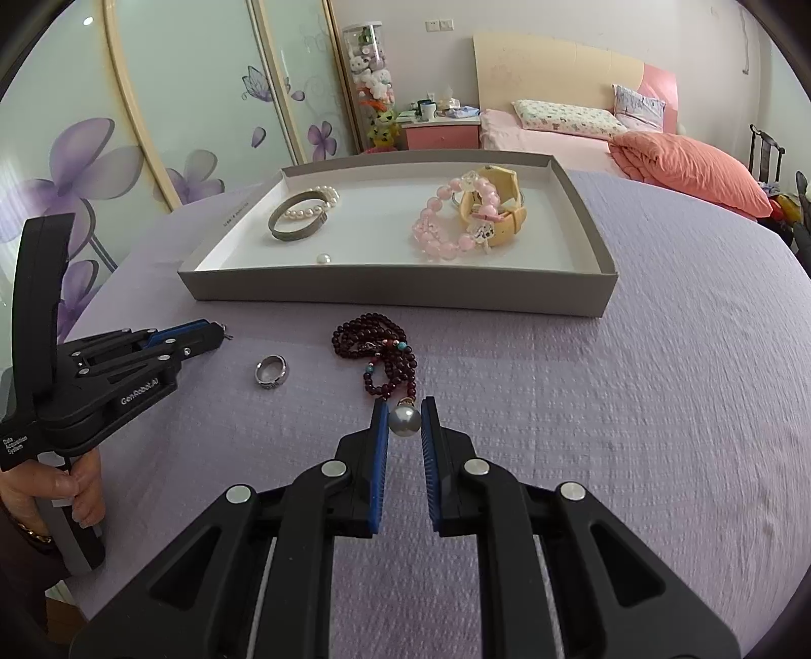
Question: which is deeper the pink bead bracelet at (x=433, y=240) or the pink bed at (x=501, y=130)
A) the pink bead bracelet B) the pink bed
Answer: B

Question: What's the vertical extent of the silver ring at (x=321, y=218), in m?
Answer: 0.020 metres

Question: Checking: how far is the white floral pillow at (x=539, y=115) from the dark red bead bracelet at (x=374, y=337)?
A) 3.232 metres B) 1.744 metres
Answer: B

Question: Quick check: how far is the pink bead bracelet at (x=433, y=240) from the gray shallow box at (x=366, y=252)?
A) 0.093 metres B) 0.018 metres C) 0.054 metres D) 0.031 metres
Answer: C

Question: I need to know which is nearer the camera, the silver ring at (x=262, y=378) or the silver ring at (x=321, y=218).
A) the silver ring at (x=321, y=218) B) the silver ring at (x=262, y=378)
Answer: B

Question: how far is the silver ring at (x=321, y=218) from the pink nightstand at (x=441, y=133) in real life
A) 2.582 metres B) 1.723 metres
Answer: B

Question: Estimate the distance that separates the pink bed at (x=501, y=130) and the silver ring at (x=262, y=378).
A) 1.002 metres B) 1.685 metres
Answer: B

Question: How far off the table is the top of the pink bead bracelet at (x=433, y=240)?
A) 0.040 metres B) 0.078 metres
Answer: A

